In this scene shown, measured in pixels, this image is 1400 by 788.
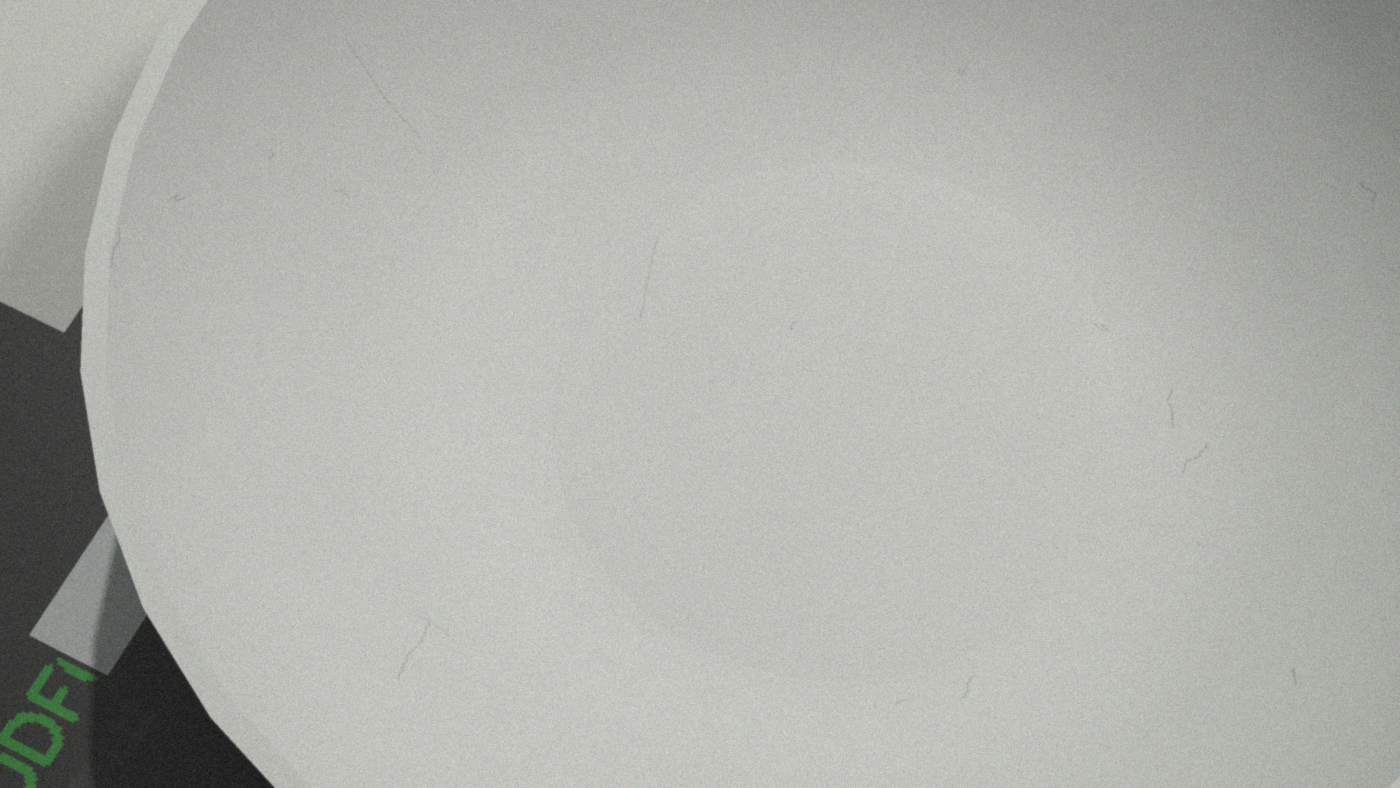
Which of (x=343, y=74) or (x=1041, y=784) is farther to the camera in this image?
(x=343, y=74)

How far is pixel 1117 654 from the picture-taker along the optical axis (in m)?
0.399

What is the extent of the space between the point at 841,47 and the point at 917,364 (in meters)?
0.048

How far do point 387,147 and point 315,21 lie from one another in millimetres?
20

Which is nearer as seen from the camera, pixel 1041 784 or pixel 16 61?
pixel 1041 784

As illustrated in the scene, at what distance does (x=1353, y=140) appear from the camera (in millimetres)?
411

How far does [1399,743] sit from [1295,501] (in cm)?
4.9

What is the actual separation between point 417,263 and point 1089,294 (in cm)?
9.0

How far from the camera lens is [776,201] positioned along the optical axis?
0.429 metres

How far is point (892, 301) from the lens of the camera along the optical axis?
0.422m

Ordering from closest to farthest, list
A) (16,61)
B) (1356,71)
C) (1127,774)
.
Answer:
(1127,774) → (1356,71) → (16,61)

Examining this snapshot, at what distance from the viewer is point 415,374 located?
41.5 centimetres

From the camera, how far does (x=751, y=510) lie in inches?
16.12

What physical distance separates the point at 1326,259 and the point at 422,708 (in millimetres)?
131

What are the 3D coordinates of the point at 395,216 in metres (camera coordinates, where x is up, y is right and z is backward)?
(0.024, -0.040, -0.420)

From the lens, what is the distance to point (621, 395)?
1.369 feet

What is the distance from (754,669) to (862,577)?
1.9 centimetres

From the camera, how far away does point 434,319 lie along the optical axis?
41.9 centimetres

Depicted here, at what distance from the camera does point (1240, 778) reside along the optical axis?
0.375 meters

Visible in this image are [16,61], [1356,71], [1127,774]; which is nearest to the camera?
[1127,774]

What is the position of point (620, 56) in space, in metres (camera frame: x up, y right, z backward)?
(0.046, -0.011, -0.433)

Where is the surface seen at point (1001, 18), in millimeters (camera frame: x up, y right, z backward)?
(51, 41, -433)
